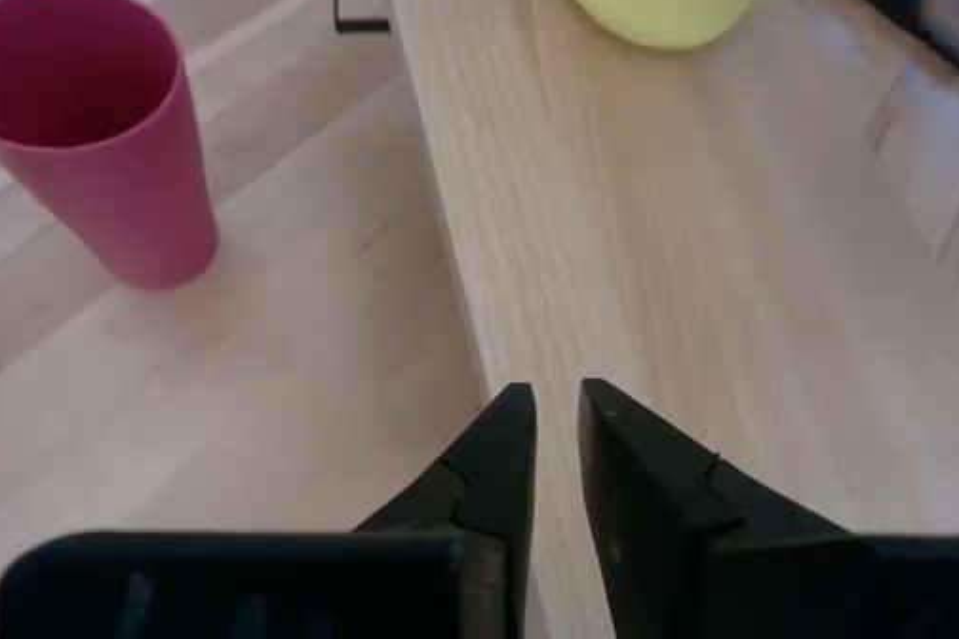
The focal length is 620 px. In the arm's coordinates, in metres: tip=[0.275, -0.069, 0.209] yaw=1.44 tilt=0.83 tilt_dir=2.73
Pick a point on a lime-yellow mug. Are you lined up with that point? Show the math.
Lime-yellow mug: pixel (666, 0)
Spot straight below the gripper: (378, 528)
Gap right in the image ≈ 0.072 m
Gap up in the image ≈ 0.173 m
Image right, in the arm's axes = (cos(yaw), sin(yaw)) = (cos(1.44), sin(1.44)) = (0.130, 0.991)
Image up, in the arm's axes = (-sin(yaw), cos(yaw)) = (-0.991, 0.130)
Move = gap right · image right + gap up · image up = 0.072 · (0.130, 0.991) + 0.173 · (-0.991, 0.130) = (-0.162, 0.094) m
Goal = tip + move = (0.275, -0.069) + (-0.162, 0.094) = (0.113, 0.025) m
Distance to move = √((-0.162)² + 0.094²) = 0.187 m
Lined up (within 0.02 m)? 0.187 ≥ 0.02, so no
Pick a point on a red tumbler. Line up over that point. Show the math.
Red tumbler: pixel (58, 71)
Spot straight below the gripper: (378, 528)
Gap right in the image ≈ -0.156 m
Gap up in the image ≈ 0.165 m
Image right, in the arm's axes = (cos(yaw), sin(yaw)) = (cos(1.44), sin(1.44)) = (0.130, 0.991)
Image up, in the arm's axes = (-sin(yaw), cos(yaw)) = (-0.991, 0.130)
Move = gap right · image right + gap up · image up = -0.156 · (0.130, 0.991) + 0.165 · (-0.991, 0.130) = (-0.184, -0.133) m
Goal = tip + move = (0.275, -0.069) + (-0.184, -0.133) = (0.091, -0.202) m
Distance to move = √((-0.184)² + (-0.133)²) = 0.227 m
Lined up before the move (within 0.02 m)? 0.227 ≥ 0.02, so no
